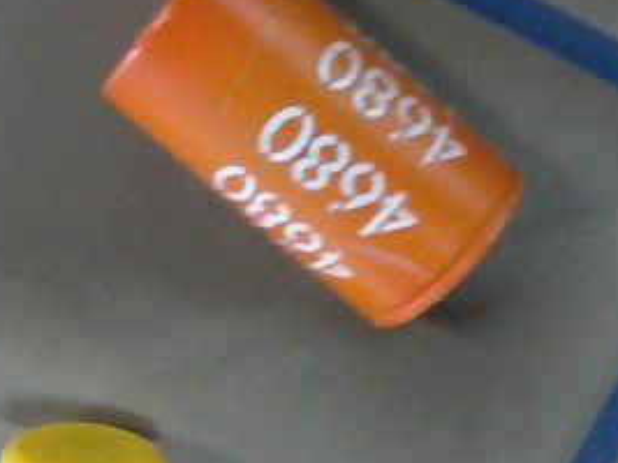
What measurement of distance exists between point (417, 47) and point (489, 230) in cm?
5.7

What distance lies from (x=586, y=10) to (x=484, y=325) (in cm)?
7.8

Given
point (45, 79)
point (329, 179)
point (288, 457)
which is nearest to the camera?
point (329, 179)

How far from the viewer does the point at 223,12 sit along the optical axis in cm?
20.8

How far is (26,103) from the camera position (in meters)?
0.25

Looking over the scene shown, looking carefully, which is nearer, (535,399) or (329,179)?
(329,179)

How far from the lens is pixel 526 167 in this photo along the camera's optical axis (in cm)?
26.4

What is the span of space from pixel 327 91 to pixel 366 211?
0.98 inches

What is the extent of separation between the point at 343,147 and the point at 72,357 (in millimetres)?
92

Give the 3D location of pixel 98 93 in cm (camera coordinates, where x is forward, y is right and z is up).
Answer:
(24.9, -5.0, 3.3)

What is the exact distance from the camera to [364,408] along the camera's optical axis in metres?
0.27

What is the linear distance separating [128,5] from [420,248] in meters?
0.09

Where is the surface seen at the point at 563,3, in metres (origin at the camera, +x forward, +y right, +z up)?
(0.259, 0.059, 0.053)

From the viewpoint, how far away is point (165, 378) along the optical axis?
0.857ft

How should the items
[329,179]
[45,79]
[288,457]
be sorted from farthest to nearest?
[288,457] > [45,79] > [329,179]

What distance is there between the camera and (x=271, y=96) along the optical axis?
21.0 centimetres

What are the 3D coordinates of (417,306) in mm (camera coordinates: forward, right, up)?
(223, 22, -15)

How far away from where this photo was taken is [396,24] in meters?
0.26

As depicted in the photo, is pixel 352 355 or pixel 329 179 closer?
pixel 329 179

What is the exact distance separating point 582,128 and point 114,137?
0.11 metres

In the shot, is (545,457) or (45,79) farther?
(545,457)

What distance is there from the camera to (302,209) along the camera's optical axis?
0.711 feet

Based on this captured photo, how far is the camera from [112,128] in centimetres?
25.1
